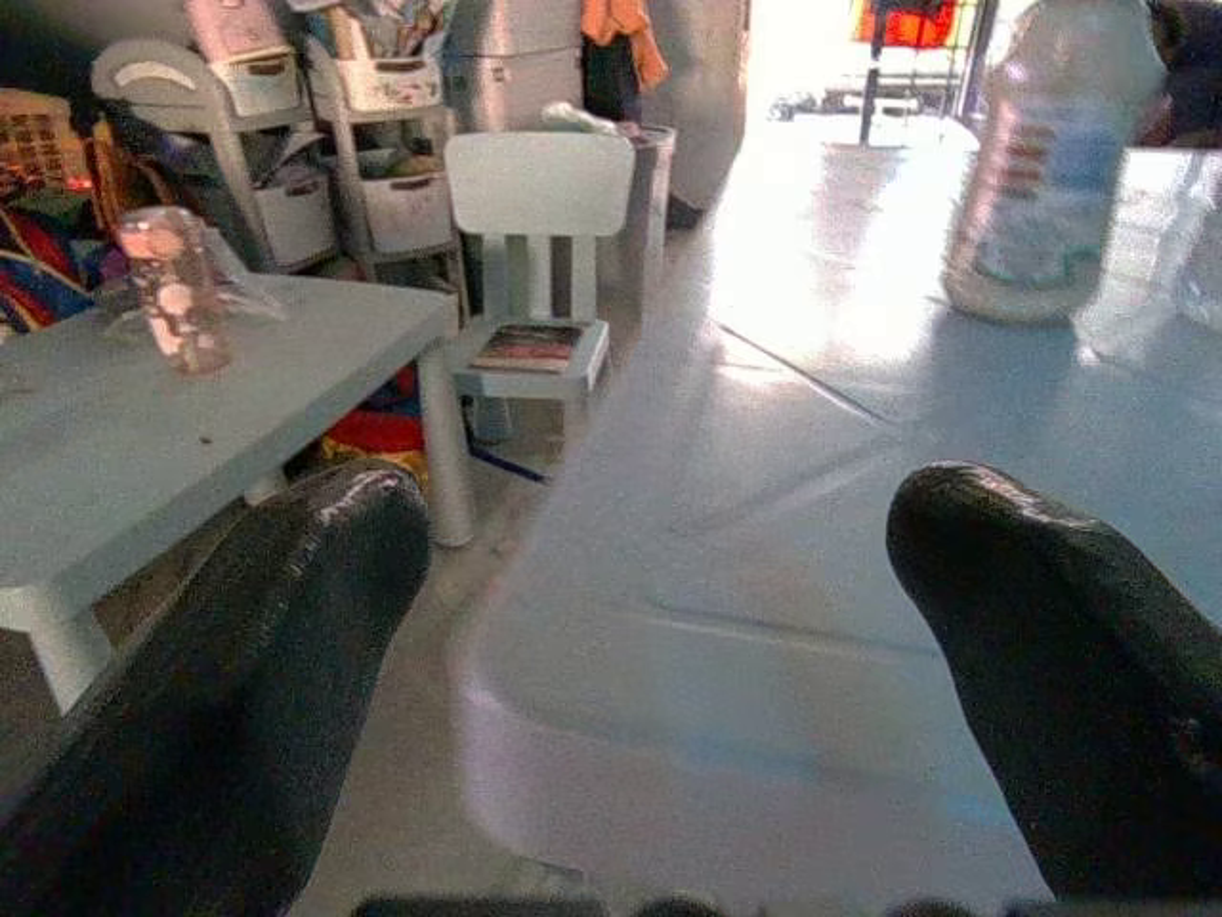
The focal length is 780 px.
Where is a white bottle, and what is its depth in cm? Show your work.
Pixel: (1079, 75)
Opposite edges: (986, 134), (1117, 176)
Apparent size = √((1117 − 986)² + (176 − 134)²) = 138 px
True size ≈ 4.8 cm
Distance from the camera = focal length × true size ÷ apparent size = 780 × 4.8 ÷ 138 = 27.1 cm
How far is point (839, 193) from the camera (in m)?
0.537
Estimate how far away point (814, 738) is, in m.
0.137
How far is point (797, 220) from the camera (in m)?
0.471
